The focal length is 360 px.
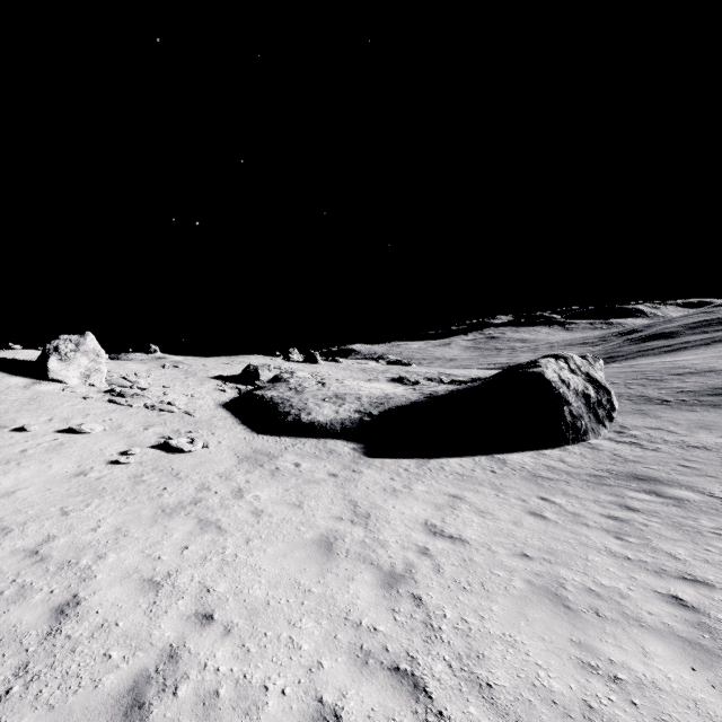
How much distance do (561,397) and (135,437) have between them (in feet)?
70.3

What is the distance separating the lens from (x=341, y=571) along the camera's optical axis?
254 inches

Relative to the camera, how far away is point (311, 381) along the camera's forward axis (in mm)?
28125

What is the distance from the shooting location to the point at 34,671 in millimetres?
4055

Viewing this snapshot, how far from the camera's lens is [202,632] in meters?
4.76

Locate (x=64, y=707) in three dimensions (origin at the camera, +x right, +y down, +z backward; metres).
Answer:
(-2.98, 3.50, -3.64)

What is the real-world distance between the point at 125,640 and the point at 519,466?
48.6ft

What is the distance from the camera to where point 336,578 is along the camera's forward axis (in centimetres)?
622

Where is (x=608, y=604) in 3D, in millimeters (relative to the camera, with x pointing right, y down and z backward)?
(3925, 3854, -5723)

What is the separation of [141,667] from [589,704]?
499 centimetres

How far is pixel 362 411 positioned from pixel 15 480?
48.2 feet

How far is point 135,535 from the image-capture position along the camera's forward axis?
24.2 feet

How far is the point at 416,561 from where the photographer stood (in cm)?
695

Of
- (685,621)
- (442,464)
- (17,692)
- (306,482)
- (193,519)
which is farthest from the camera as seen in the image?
(442,464)

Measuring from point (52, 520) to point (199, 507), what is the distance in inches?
115

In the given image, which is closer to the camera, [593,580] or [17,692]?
[17,692]

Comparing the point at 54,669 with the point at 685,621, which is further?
the point at 685,621

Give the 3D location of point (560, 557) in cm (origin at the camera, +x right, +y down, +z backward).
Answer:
(401, 396, -727)

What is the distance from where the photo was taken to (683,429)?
21094 millimetres

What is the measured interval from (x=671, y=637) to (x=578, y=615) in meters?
1.12

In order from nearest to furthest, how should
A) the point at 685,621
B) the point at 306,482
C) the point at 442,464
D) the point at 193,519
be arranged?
the point at 685,621 < the point at 193,519 < the point at 306,482 < the point at 442,464

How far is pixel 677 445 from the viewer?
18.3m

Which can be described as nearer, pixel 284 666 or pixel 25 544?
pixel 284 666
